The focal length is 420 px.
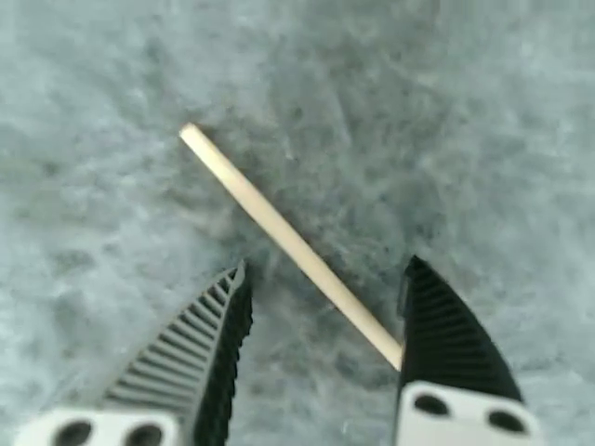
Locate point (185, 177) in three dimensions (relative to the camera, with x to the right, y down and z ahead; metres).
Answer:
(-0.029, -0.013, 0.108)

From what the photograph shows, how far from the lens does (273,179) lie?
0.358 feet

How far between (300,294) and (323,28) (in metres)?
0.07

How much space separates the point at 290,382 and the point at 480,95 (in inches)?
3.79

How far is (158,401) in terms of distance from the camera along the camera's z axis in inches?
3.14

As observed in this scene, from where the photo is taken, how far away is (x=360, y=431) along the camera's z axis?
5.33 inches

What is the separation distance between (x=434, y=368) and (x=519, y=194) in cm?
5.6

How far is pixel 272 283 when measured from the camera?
118 millimetres

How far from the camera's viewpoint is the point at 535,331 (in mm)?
125

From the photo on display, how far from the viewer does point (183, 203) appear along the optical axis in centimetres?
11.0

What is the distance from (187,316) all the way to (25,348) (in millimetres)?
59

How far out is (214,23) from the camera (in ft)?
0.32

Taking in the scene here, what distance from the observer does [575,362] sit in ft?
0.42

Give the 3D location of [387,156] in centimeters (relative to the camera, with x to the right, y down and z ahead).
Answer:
(2.3, -1.8, 10.8)

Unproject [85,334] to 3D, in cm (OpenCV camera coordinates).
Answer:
(-6.1, 3.1, 12.2)

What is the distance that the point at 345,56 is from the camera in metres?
0.10

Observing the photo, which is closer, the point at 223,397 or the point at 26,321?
the point at 223,397

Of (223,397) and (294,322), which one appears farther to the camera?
(294,322)

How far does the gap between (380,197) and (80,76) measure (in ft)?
0.26

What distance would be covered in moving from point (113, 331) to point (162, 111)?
0.06 meters
